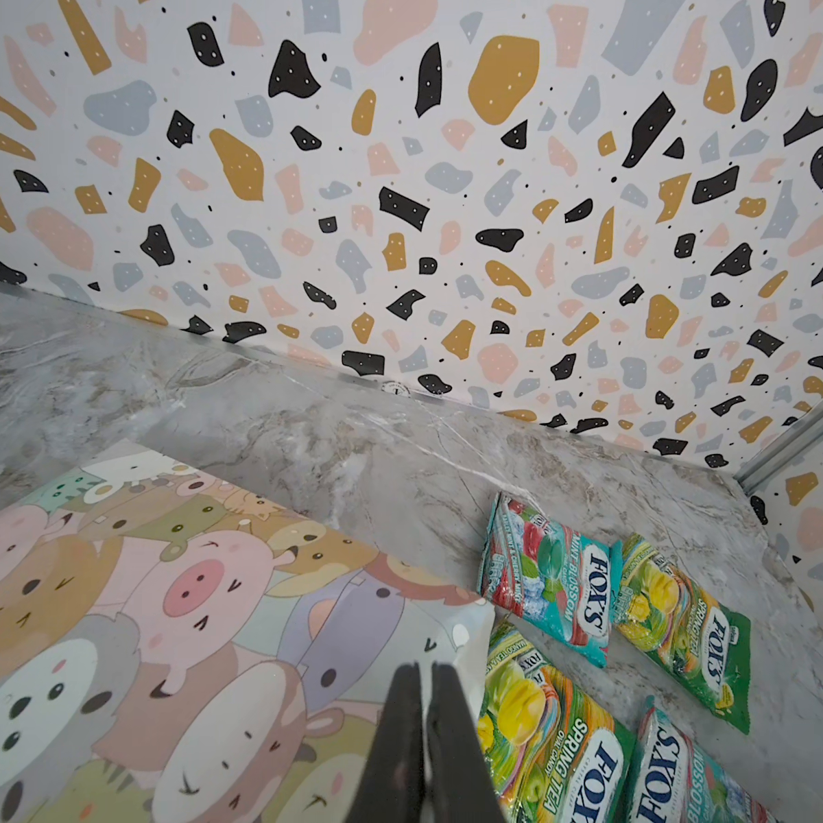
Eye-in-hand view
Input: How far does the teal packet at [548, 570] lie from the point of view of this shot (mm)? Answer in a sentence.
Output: The teal packet at [548, 570] has a depth from the camera of 452 mm.
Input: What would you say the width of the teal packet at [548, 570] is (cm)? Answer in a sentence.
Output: To fit around the teal packet at [548, 570], the fingers should spread 14.2 cm.
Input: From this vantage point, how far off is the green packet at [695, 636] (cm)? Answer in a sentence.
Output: The green packet at [695, 636] has a depth from the camera of 47.7 cm.
